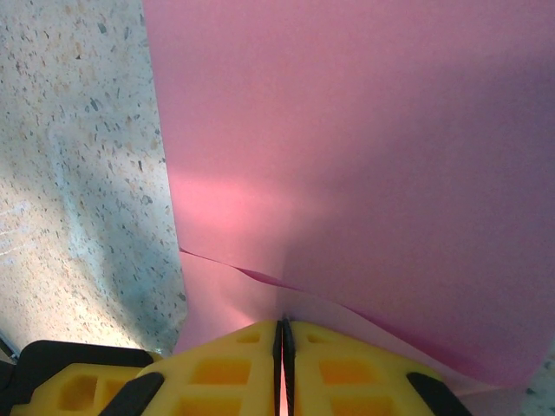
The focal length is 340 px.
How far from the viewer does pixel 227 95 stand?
0.080m

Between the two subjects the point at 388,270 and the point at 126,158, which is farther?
the point at 126,158

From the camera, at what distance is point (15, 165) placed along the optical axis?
0.189 meters

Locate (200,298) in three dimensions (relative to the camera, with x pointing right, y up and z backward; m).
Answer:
(-0.026, -0.029, -0.113)

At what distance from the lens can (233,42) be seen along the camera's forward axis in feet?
0.245

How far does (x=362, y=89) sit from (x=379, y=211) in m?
0.023

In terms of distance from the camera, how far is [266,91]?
73mm

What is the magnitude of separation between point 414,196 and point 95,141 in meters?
0.115

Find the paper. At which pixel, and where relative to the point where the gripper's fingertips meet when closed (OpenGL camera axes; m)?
(364, 155), offset (0.015, 0.045, 0.028)

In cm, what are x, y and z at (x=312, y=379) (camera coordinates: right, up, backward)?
(0.6, -3.1, -6.1)

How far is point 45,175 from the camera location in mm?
165

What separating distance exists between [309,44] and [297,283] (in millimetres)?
54

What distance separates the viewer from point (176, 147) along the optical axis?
3.84 inches

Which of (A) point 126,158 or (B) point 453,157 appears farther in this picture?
(A) point 126,158

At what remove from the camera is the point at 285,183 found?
78 millimetres

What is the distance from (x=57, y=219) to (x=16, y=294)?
6.94 inches

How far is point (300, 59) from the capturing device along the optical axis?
0.066m

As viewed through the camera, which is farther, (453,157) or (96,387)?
(96,387)
